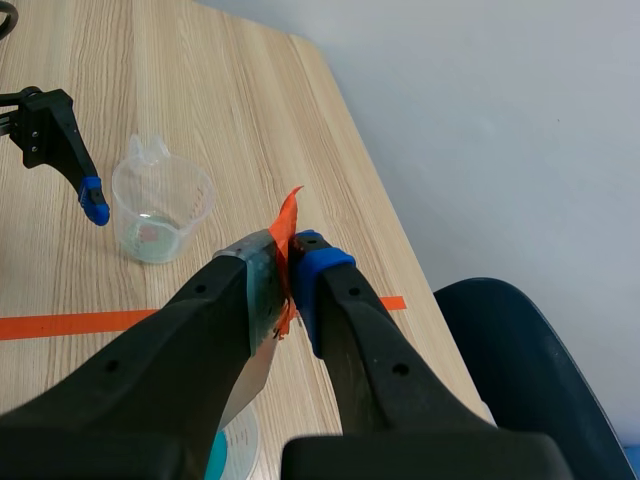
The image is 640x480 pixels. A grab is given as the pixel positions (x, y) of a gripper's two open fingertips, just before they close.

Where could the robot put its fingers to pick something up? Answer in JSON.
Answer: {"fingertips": [[100, 244], [152, 215]]}

